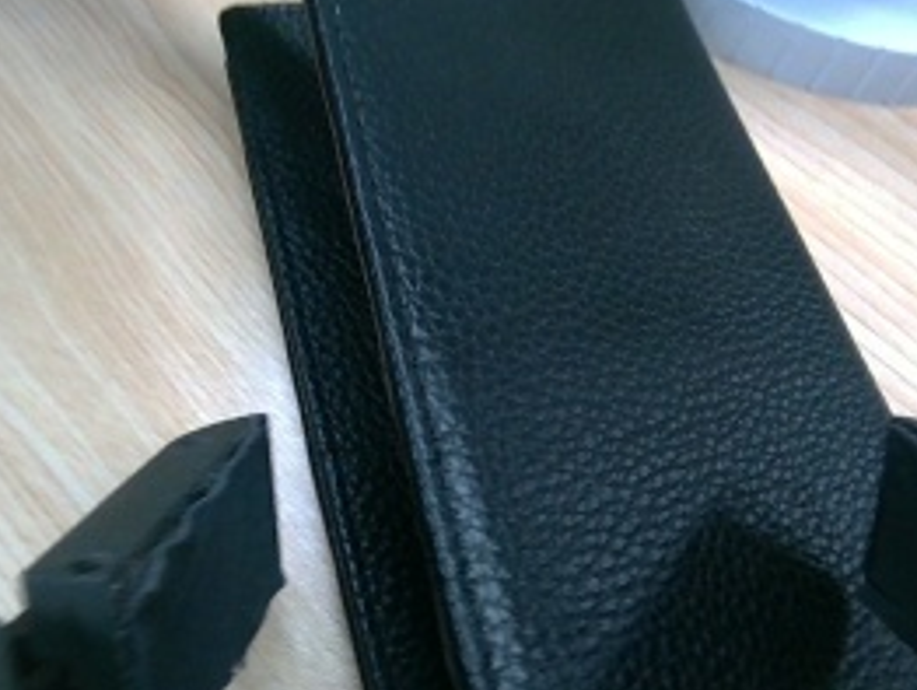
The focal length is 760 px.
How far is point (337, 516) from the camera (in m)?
0.117
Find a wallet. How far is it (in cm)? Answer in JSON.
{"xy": [596, 415], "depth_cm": 9.1}
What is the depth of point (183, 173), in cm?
14.2
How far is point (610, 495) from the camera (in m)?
0.087
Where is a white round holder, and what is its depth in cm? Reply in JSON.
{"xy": [901, 47], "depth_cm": 17.3}
